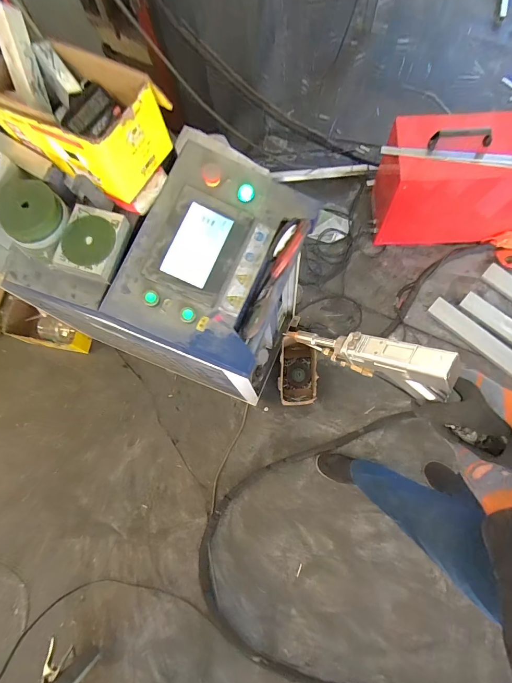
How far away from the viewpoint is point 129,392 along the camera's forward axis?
1.31m

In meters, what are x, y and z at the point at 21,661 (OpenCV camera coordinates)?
(-0.799, 1.094, 0.973)

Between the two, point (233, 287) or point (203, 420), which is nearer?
point (233, 287)

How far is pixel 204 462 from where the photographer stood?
119.8 cm

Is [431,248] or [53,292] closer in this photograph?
[53,292]

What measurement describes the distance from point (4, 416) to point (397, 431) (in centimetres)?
150.6

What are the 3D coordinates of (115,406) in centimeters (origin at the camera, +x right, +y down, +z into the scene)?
(-55.2, 28.0, 129.1)

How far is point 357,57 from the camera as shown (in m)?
1.70

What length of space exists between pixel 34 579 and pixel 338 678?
3.658 ft

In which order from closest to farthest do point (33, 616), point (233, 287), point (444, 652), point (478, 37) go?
point (233, 287) → point (444, 652) → point (33, 616) → point (478, 37)

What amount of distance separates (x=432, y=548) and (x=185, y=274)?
2.437 ft

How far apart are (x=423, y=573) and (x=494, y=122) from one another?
4.828ft

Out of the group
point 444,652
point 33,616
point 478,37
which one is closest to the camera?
point 444,652

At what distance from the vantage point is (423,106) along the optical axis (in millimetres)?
1566

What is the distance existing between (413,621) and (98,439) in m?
1.31

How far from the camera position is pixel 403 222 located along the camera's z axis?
1356 mm

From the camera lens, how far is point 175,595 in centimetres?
103.4

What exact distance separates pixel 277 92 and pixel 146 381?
1.42 m

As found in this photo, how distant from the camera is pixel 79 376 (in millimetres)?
1331

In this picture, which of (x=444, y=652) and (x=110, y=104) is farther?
(x=444, y=652)

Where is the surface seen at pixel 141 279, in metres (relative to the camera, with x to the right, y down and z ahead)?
(-0.211, -0.102, 0.646)

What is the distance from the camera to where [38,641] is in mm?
1013

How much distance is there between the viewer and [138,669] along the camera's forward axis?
37.65 inches
